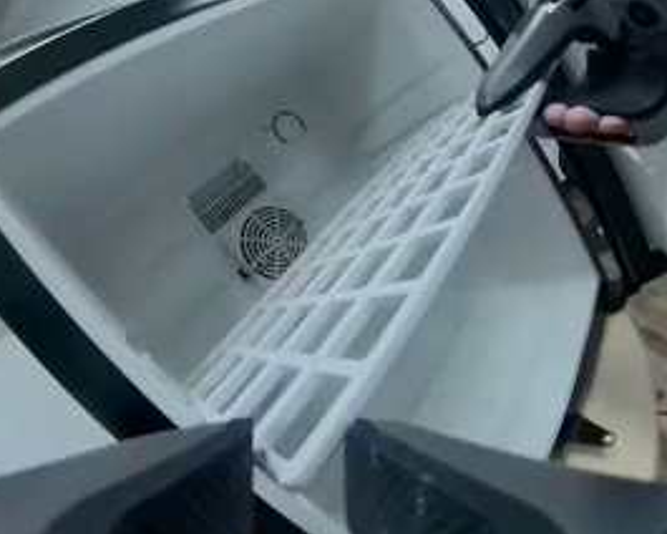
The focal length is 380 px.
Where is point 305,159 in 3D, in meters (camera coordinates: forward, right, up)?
(0.451, -0.033, 0.131)

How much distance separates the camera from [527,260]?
43.7 cm

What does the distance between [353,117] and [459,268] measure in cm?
25.5

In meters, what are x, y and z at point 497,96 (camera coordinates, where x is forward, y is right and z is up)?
(0.222, 0.107, 0.108)

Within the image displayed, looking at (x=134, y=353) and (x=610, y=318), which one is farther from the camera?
(x=610, y=318)

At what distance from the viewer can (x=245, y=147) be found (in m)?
0.412

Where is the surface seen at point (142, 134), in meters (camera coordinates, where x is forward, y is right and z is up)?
(0.244, -0.138, 0.095)

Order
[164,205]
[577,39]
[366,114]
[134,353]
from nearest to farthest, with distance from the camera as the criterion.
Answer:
[134,353] < [577,39] < [164,205] < [366,114]

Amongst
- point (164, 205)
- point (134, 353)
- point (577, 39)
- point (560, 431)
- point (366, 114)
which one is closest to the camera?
point (134, 353)

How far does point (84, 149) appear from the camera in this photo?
19.2 cm

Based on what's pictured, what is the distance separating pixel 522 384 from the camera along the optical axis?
1.182 feet

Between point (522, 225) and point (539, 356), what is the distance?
146mm

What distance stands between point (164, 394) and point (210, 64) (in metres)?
0.207

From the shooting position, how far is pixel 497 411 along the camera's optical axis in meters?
0.355

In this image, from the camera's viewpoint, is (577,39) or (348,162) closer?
(577,39)

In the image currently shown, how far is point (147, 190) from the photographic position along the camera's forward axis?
346 millimetres

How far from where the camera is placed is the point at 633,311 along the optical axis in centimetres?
38.2

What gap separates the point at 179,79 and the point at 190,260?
192mm

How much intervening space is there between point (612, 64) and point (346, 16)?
0.777 ft

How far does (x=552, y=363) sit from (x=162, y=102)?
413mm

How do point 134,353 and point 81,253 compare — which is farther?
point 81,253

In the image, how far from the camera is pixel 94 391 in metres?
0.132

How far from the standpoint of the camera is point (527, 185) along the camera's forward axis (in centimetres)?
37.5
